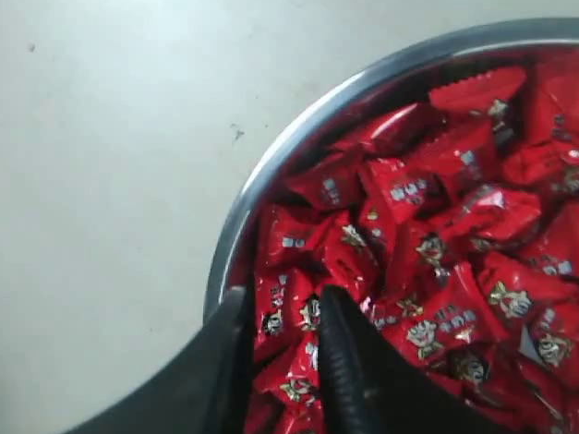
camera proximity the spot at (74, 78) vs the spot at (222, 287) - The spot at (222, 287)
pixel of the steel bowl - (300, 125)
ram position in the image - No ram in view
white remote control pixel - No white remote control in view
